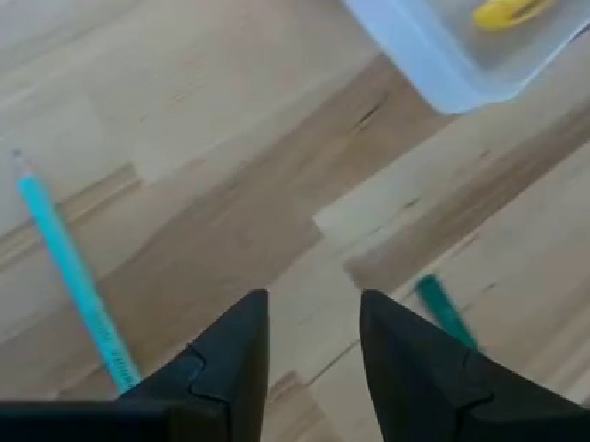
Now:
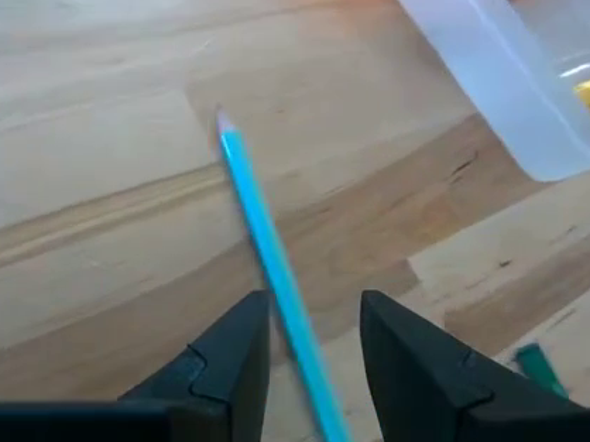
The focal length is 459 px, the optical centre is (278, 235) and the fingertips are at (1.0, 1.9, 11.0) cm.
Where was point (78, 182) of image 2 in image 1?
[13, 209]
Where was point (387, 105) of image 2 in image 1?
[288, 65]
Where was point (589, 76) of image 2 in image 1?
out of view
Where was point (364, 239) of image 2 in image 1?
[273, 206]
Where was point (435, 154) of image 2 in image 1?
[342, 105]
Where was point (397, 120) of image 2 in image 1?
[299, 81]
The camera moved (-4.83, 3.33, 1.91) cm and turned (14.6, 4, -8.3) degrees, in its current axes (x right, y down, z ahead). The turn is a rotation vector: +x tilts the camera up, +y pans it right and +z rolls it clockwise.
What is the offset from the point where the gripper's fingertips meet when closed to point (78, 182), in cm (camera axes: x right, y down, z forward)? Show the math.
In image 1: (13, 209)
Lens distortion: small
With the camera's turn undone = (13, 209) rotated by (-14.6, -4, 8.3) degrees = (-36, 285)
Parallax in x = -36 - 78 = -114 px
Pixels from centre = -36 - 278 = -314 px
Depth = (focal length * move right - pixels from centre * move ahead) / parallax = (459 * (-4.83) - (-314) * 1.91) / (-114) = (-2216.97 - (-599.74)) / (-114) = -1617.23 / (-114) = 14.2 cm
Right of the camera = (x - centre x) * depth / focal length = (78 - 278) * 14.2 / 459 = -6.2 cm
Down from the camera = (y - centre y) * depth / focal length = (182 - 235) * 14.2 / 459 = -1.6 cm
From the fingertips = (right, down, depth) - fingertips = (-6.2, -1.6, 14.2) - (1.0, 1.9, 11.0) = (-7.2, -3.5, 3.2) cm
Between the fingers? no
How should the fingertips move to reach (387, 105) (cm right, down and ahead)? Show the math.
In image 1: (288, 65)
Lens distortion: small
With the camera's turn undone = (288, 65) rotated by (-14.6, -4, 8.3) degrees = (271, 189)
Parallax in x = 271 - 387 = -116 px
Pixels from centre = 271 - 278 = -7 px
Depth = (focal length * move right - pixels from centre * move ahead) / parallax = (459 * (-4.83) - (-7) * 1.91) / (-116) = (-2216.97 - (-13.37)) / (-116) = -2203.6 / (-116) = 19.0 cm
Right of the camera = (x - centre x) * depth / focal length = (387 - 278) * 19.0 / 459 = 4.5 cm
Down from the camera = (y - centre y) * depth / focal length = (105 - 235) * 19.0 / 459 = -5.4 cm
From the fingertips = (right, down, depth) - fingertips = (4.5, -5.4, 19.0) - (1.0, 1.9, 11.0) = (3.5, -7.3, 8.0) cm
Between the fingers? no
